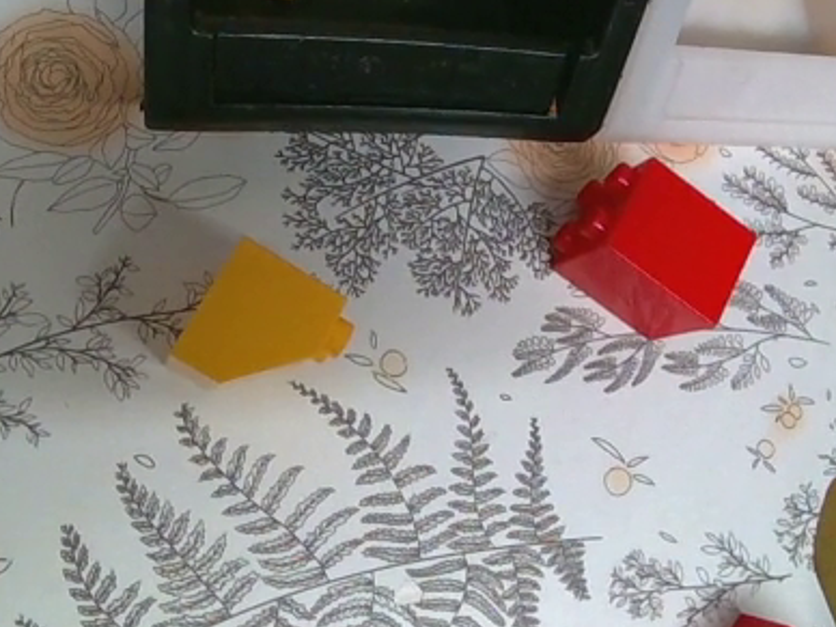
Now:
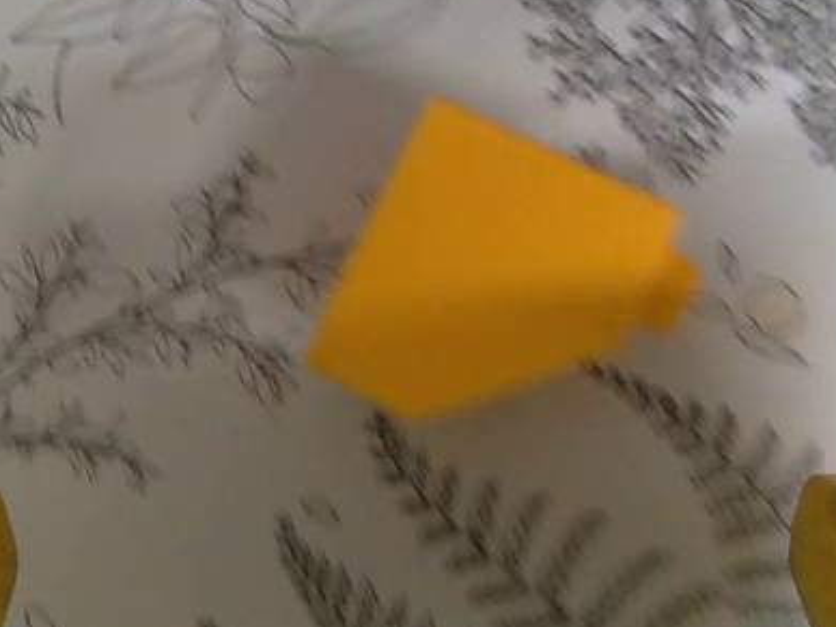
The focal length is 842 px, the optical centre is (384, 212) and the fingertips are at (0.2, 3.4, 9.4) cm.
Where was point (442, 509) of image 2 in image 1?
[214, 462]
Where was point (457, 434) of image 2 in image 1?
[226, 418]
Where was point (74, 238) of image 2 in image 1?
[12, 293]
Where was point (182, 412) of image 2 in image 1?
[67, 399]
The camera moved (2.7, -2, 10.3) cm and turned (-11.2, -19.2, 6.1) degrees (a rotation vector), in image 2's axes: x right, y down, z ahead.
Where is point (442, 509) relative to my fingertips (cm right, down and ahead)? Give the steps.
In image 1: (214, 462)
Lens distortion: small
Without the rotation = (214, 462) rotated by (11.2, 19.2, -6.1) degrees = (518, 290)
Disparity in y = 290 − 509 = -219 px
Pixels from centre = 290 − 212 = 78 px
Depth = (focal length × move down − pixels from centre × move ahead) ÷ disparity = (842 × (-2) − 78 × 10.3) ÷ (-219) = (-1684 − 803.4) ÷ (-219) = -2487.4 ÷ (-219) = 11.4 cm
Right of the camera = (x − centre x) × depth ÷ focal length = (442 − 384) × 11.4 ÷ 842 = 0.8 cm
Down from the camera = (y − centre y) × depth ÷ focal length = (509 − 212) × 11.4 ÷ 842 = 4.0 cm
Offset = (right, down, depth) − fingertips = (0.8, 4.0, 11.4) − (0.2, 3.4, 9.4) = (0.6, 0.6, 2.0) cm
Would the fingertips close on that exact spot? maybe
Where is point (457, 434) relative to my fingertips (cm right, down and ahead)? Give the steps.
In image 1: (226, 418)
Lens distortion: small
Without the rotation = (226, 418) rotated by (11.2, 19.2, -6.1) degrees = (525, 248)
Disparity in y = 248 − 434 = -186 px
Pixels from centre = 248 − 212 = 36 px
Depth = (focal length × move down − pixels from centre × move ahead) ÷ disparity = (842 × (-2) − 36 × 10.3) ÷ (-186) = (-1684 − 370.8) ÷ (-186) = -2054.8 ÷ (-186) = 11.0 cm
Right of the camera = (x − centre x) × depth ÷ focal length = (457 − 384) × 11.0 ÷ 842 = 1.0 cm
Down from the camera = (y − centre y) × depth ÷ focal length = (434 − 212) × 11.0 ÷ 842 = 2.9 cm
Offset = (right, down, depth) − fingertips = (1.0, 2.9, 11.0) − (0.2, 3.4, 9.4) = (0.8, -0.5, 1.6) cm
Would the fingertips close on that exact spot? no
